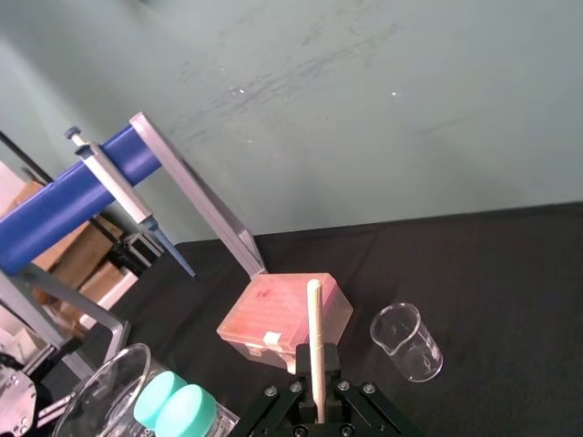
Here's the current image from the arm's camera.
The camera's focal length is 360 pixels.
* **the spot at pixel (334, 48) distance to camera (centimeters):** 62.2
* **measured depth of the spot at pixel (431, 299) (centimeters):** 32.6
* **which nearer the spot at pixel (229, 116) vs the spot at pixel (414, 244):** spot at pixel (414, 244)
